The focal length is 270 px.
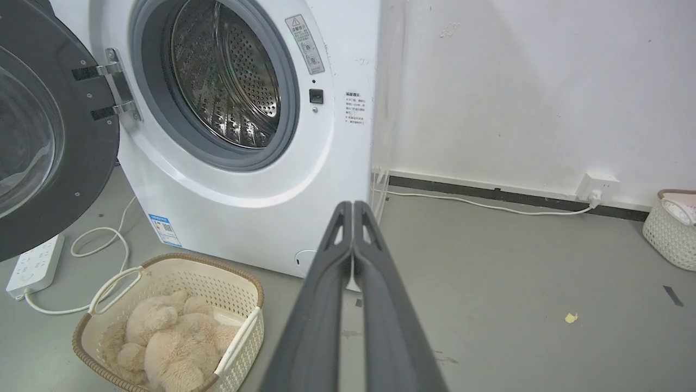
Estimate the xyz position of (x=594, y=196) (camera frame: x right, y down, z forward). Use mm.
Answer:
(799, 12, 831)

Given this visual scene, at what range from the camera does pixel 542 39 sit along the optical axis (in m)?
0.691

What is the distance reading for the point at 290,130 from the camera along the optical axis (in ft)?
1.522

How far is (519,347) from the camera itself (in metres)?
0.552

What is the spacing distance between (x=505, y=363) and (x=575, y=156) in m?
0.682

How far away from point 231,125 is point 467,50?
67.2cm

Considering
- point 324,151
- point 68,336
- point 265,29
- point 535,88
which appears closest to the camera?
point 265,29

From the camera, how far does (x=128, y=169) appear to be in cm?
61.8

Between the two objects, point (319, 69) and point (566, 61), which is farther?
point (566, 61)

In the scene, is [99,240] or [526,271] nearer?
[526,271]

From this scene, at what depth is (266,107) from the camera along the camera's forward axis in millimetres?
527

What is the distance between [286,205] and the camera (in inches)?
21.24

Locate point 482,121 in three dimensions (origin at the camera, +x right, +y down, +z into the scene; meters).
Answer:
(0.431, -0.227, 0.840)

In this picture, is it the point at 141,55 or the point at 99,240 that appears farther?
the point at 99,240

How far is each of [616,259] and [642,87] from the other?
0.483 meters

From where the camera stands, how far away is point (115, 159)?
0.527m

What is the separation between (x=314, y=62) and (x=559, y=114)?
2.569 feet

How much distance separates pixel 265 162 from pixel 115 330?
0.428 meters

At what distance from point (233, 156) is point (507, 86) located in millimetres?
776

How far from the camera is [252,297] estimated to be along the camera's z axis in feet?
1.779

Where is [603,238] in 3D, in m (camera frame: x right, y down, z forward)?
(0.806, 0.145, 0.803)

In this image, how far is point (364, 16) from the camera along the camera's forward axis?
0.328 metres

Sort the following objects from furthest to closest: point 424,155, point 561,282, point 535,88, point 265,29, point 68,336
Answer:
point 424,155 > point 535,88 > point 561,282 > point 68,336 > point 265,29
